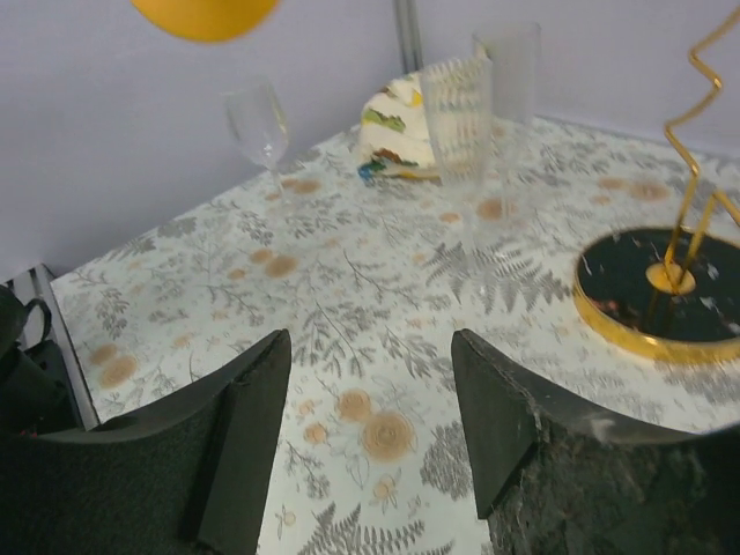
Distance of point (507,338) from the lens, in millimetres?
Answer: Around 396 millimetres.
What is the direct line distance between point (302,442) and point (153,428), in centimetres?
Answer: They're about 30.5 centimetres apart.
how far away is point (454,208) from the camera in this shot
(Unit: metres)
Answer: That's 0.559 metres.
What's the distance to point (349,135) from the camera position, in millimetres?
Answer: I'd say 783 millimetres.
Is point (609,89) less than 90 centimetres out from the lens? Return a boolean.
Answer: True
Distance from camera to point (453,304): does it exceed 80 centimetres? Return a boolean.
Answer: False
